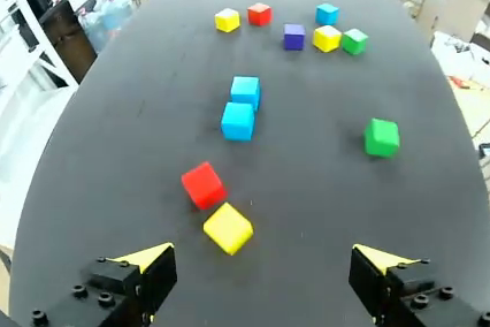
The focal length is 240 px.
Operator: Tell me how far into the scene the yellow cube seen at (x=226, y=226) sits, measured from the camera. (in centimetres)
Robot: Approximately 20.4 cm
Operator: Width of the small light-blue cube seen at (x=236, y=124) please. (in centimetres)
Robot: Approximately 3.5 cm
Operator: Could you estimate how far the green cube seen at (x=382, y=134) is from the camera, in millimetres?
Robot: Approximately 244 mm
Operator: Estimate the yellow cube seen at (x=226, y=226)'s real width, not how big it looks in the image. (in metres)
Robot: Approximately 0.037 m
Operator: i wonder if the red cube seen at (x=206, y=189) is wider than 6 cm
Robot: No
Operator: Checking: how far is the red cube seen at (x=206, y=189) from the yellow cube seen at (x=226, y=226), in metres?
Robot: Approximately 0.041 m
